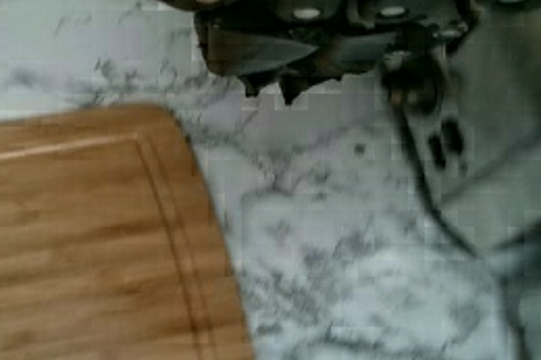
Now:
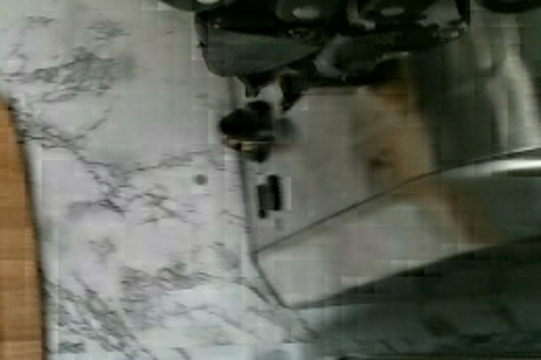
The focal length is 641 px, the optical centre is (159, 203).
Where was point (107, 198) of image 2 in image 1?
[273, 184]
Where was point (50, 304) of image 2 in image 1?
[242, 292]
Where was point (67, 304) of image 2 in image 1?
[257, 290]
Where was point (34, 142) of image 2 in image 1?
[198, 145]
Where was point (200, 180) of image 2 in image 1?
[359, 151]
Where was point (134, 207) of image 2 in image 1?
[300, 187]
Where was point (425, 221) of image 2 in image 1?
out of view
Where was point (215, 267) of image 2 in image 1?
[391, 232]
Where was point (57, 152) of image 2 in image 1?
[220, 151]
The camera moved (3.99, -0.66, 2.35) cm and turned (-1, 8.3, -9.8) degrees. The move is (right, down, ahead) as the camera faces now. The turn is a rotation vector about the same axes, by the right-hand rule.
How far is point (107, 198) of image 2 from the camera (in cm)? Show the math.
Same point in image 1: (273, 184)
Lens distortion: small
With the camera's turn undone = (273, 184) rotated by (1, -8.3, 9.8) degrees = (182, 185)
Disparity in x = 182 - 107 = 75 px
Pixels from centre = 182 - 159 = 23 px
Depth = (focal length × move right - pixels from centre × move ahead) / disparity = (641 × 3.99 - 23 × 2.35) / 75 = (2557.59 - 54.05) / 75 = 2503.54 / 75 = 33.4 cm
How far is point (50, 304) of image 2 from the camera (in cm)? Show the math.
Same point in image 1: (242, 292)
Lens distortion: small
With the camera's turn undone = (242, 292) rotated by (1, -8.3, 9.8) degrees = (134, 285)
Disparity in x = 134 - 50 = 84 px
Pixels from centre = 134 - 159 = -25 px
Depth = (focal length × move right - pixels from centre × move ahead) / disparity = (641 × 3.99 - (-25) × 2.35) / 84 = (2557.59 - (-58.75)) / 84 = 2616.34 / 84 = 31.1 cm
